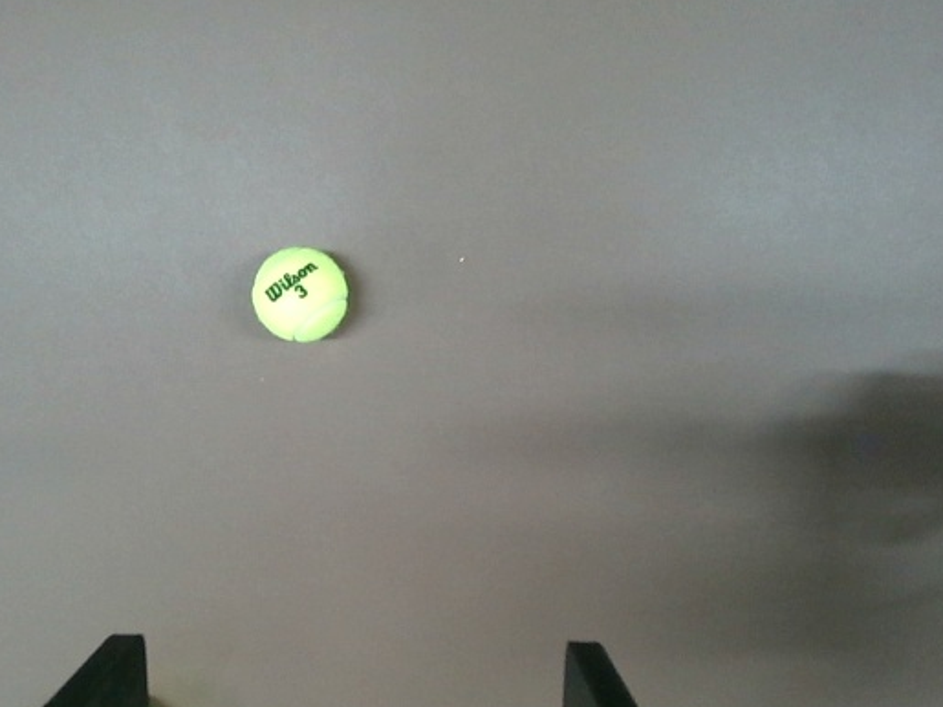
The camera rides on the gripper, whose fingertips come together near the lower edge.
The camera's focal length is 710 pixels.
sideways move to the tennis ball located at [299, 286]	6.2 centimeters to the left
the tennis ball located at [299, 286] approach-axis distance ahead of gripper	34.4 centimeters
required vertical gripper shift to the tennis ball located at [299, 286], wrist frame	12.1 centimeters up
